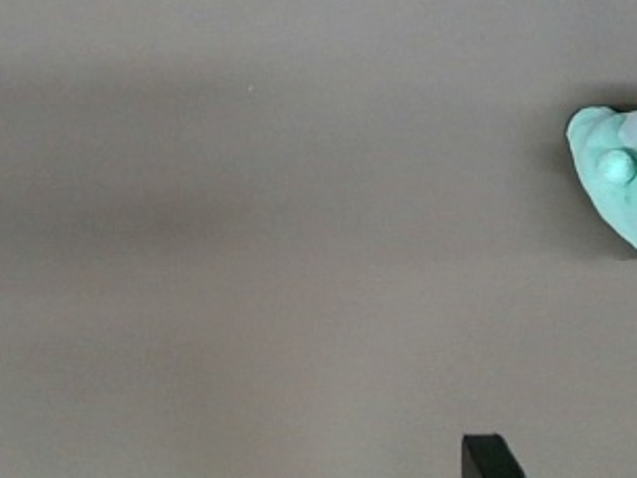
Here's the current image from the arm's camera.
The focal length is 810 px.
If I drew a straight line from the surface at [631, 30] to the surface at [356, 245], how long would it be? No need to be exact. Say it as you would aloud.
Two hundred sixty-two millimetres.
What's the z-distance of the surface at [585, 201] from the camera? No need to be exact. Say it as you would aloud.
Six hundred thirty-nine millimetres.
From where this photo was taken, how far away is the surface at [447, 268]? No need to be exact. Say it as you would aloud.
Six hundred fifty-five millimetres.
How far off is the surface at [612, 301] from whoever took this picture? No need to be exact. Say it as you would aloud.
Six hundred sixty-nine millimetres.
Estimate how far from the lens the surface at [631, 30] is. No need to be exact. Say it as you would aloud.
Five hundred ninety-four millimetres.
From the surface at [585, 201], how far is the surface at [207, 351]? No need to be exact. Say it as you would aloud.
Three hundred twenty-five millimetres.
